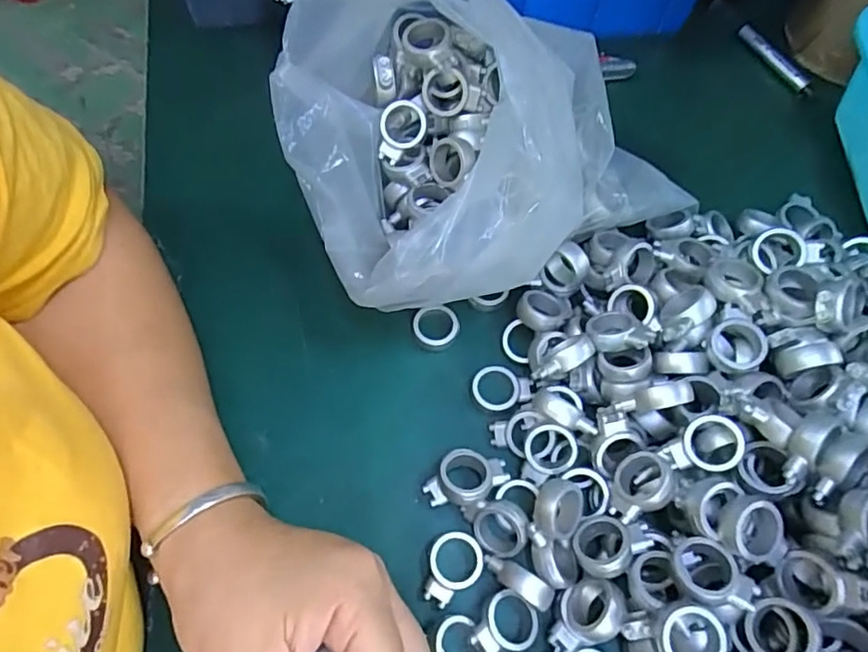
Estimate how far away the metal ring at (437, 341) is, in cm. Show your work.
Opposite edges: (411, 327), (459, 327)
True span ≈ 2.7 cm
Span in the image = 459 - 411 = 48 px
Focal length ≈ 570 px
Distance = focal length * true span / span in the image = 570 * 2.7 / 48 = 32.1 cm
